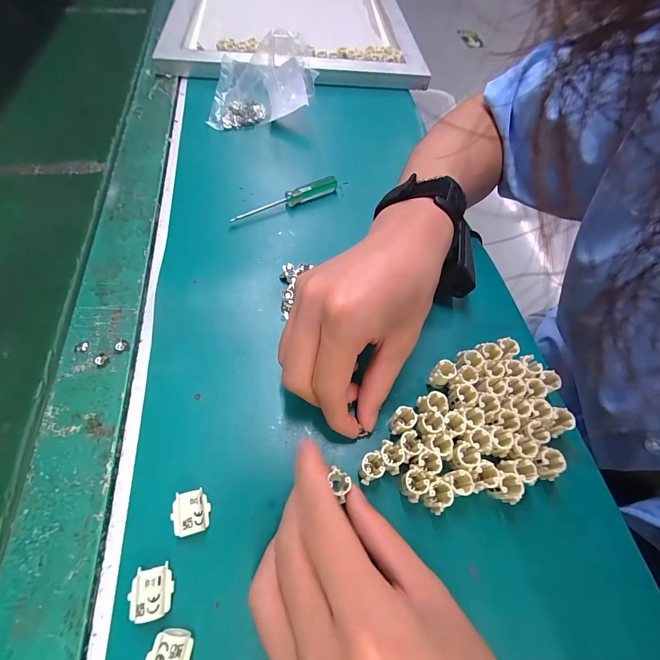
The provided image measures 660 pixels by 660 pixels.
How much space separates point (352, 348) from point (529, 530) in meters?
0.16

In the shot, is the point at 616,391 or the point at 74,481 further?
the point at 616,391

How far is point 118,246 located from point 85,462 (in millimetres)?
180

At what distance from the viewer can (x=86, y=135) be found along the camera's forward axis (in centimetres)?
102.9

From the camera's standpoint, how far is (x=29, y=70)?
2.564 feet

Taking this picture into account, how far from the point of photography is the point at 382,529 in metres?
0.18

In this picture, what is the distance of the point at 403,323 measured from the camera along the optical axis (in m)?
0.20

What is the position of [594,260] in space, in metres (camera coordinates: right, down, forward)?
(0.213, -0.056, 0.267)

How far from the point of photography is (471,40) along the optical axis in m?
1.90

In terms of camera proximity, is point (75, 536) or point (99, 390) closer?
point (75, 536)

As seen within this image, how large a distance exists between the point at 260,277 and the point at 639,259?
285 millimetres

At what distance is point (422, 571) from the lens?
164 millimetres

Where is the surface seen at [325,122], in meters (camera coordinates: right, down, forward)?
(-0.006, -0.293, 0.469)

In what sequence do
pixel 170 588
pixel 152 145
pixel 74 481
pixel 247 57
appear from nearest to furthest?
pixel 170 588 → pixel 74 481 → pixel 152 145 → pixel 247 57

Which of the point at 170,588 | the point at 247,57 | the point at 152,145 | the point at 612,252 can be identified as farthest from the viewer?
the point at 247,57

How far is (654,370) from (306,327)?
25.2 centimetres

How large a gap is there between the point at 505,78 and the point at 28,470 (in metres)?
0.47

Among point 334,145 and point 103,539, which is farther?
point 334,145

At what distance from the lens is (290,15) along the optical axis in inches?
29.58

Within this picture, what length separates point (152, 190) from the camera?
0.32 metres

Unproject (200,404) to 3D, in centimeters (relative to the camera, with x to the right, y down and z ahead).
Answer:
(-9.0, 5.2, 23.0)

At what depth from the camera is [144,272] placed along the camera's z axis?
0.916 feet

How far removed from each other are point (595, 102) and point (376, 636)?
363mm
